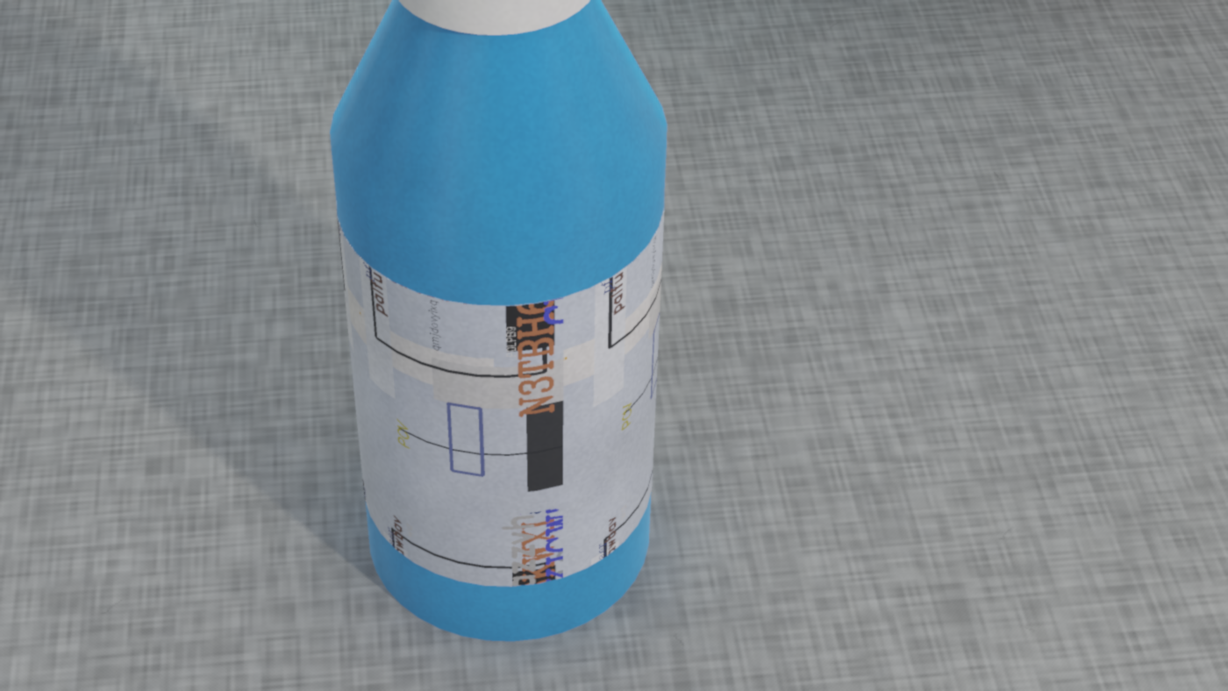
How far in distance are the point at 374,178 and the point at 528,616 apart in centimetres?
9.2

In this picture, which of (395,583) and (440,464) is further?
(395,583)

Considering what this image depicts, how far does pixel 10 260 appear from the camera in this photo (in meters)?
0.430

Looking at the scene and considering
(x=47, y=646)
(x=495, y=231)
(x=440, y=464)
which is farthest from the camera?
(x=47, y=646)

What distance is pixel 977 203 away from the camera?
0.449 meters

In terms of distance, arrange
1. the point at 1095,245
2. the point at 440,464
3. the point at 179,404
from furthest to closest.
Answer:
the point at 1095,245, the point at 179,404, the point at 440,464

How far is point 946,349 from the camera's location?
416mm

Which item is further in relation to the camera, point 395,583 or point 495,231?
point 395,583

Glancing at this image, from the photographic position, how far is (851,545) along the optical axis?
378 mm

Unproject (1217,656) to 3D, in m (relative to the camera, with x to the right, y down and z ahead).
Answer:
(0.105, 0.054, 0.361)

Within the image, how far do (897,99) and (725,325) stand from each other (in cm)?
8.8

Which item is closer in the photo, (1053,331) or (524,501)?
(524,501)

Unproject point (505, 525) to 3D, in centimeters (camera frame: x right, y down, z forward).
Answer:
(-1.8, 3.0, 34.0)

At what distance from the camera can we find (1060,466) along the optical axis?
39.3cm

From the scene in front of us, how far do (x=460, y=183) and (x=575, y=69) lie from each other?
0.90 inches

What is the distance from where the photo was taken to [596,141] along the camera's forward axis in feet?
0.978

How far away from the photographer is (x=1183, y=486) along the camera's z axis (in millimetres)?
390

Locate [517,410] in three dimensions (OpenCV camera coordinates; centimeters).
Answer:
(-1.5, 1.0, 32.1)

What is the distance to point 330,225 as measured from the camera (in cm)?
44.0

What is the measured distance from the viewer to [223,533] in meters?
0.377

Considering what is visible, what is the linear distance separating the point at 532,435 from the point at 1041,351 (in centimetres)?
13.4

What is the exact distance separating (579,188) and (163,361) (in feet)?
0.466

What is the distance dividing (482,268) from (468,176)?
0.015 m
